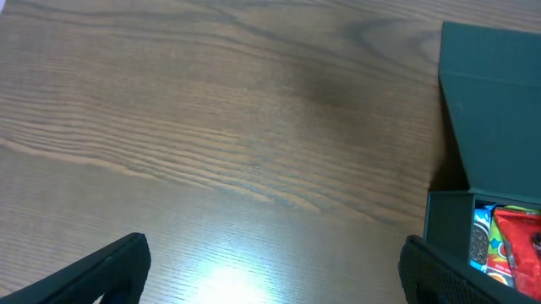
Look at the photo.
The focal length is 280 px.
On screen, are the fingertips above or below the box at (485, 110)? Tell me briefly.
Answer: The fingertips appear below the box at (485, 110) in the shot.
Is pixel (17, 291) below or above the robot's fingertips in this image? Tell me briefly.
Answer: Pixel (17, 291) appears below the robot's fingertips in the image.
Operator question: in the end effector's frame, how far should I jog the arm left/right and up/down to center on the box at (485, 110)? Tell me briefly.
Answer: Go 264 millimeters right and 29 millimeters down.
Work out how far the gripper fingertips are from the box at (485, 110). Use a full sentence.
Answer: The gap between the jaw tips and the box at (485, 110) is about 367 millimeters.
